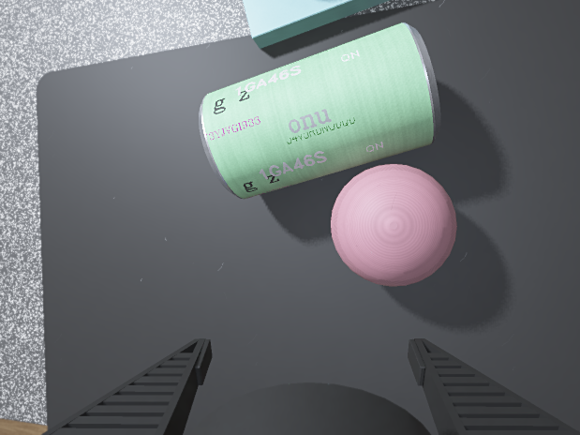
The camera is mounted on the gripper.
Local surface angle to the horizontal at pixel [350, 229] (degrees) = 37
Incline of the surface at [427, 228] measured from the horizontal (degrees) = 27
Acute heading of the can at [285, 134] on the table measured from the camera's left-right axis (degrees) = 15
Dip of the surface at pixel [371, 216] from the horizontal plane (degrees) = 21
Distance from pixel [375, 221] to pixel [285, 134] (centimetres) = 6.3
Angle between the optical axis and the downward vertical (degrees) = 14
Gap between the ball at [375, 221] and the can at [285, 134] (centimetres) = 0.4
